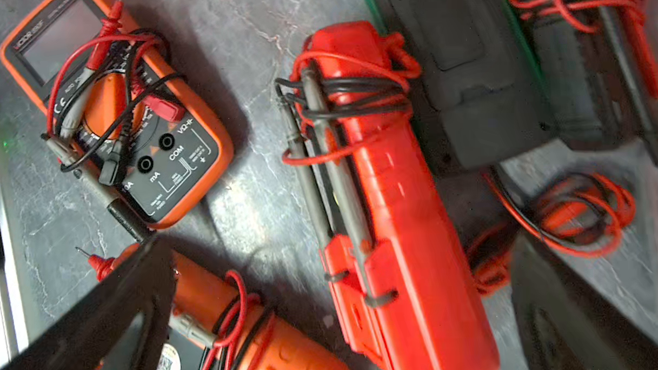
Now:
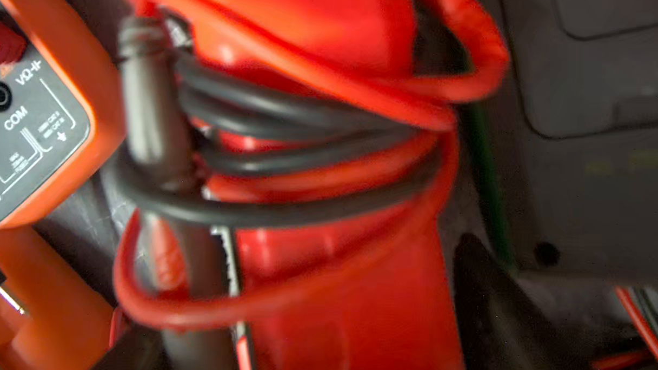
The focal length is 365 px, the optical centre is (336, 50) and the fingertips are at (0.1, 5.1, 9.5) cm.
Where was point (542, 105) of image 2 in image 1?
[435, 98]
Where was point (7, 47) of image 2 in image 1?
[180, 111]
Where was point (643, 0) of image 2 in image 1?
[462, 53]
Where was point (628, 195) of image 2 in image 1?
[471, 127]
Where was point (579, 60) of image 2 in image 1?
[445, 78]
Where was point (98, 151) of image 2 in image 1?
[220, 166]
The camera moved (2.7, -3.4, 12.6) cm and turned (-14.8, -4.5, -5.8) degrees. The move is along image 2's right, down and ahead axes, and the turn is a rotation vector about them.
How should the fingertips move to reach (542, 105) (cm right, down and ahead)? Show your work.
Match in image 1: (435, 98)
Lens distortion: small
Corrected for the turn = (435, 98) rotated by (14.8, 4.5, 5.8) degrees = (465, 15)
Parallax in y = 15 - 105 = -90 px
Pixels from centre = 15 - 50 = -35 px
Depth = (focal length × move down - pixels from centre × move ahead) / parallax = (365 × (-3.4) - (-35) × 12.6) / (-90) = (-1241 - (-441)) / (-90) = -800 / (-90) = 8.9 cm
Right of the camera = (x - centre x) × depth / focal length = (542 - 336) × 8.9 / 365 = 5.0 cm
Down from the camera = (y - centre y) × depth / focal length = (105 - 50) × 8.9 / 365 = 1.3 cm
From the fingertips = (right, down, depth) - fingertips = (5.0, 1.3, 8.9) - (0.1, 5.1, 9.5) = (4.9, -3.8, -0.6) cm
Between the fingers? no
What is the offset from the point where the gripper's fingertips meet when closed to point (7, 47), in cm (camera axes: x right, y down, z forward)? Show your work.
Match in image 1: (180, 111)
Lens distortion: small
Corrected for the turn = (180, 111) rotated by (14.8, 4.5, 5.8) degrees = (213, 2)
Parallax in x = 213 - 7 = 206 px
Pixels from centre = 213 - 336 = -123 px
Depth = (focal length × move right - pixels from centre × move ahead) / parallax = (365 × 2.7 - (-123) × 12.6) / 206 = (985.5 - (-1549.8)) / 206 = 2535.3 / 206 = 12.3 cm
Right of the camera = (x - centre x) × depth / focal length = (7 - 336) × 12.3 / 365 = -11.1 cm
Down from the camera = (y - centre y) × depth / focal length = (47 - 50) × 12.3 / 365 = -0.1 cm
From the fingertips = (right, down, depth) - fingertips = (-11.1, -0.1, 12.3) - (0.1, 5.1, 9.5) = (-11.2, -5.2, 2.8) cm
Between the fingers? no
